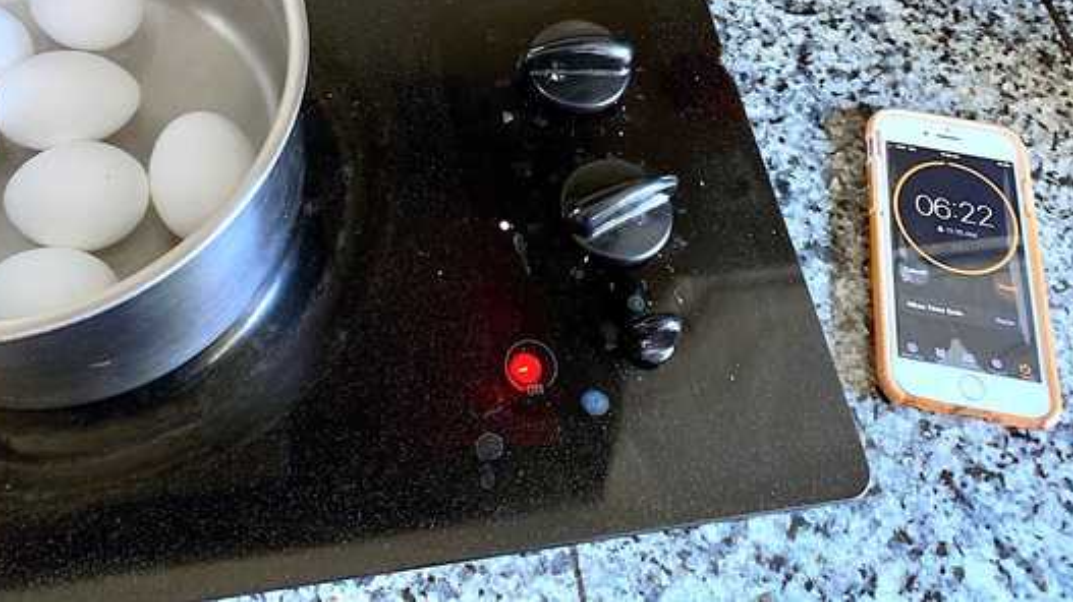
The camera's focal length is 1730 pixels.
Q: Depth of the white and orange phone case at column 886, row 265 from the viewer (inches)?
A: roughly 27.3 inches
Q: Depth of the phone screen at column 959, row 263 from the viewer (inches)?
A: roughly 27.3 inches
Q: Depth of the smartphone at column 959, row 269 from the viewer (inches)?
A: roughly 27.2 inches
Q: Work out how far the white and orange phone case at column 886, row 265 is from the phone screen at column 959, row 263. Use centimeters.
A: roughly 2.9 centimeters
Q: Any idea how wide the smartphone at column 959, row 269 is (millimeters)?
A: roughly 67 millimeters
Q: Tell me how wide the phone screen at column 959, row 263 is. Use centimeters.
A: roughly 5.6 centimeters
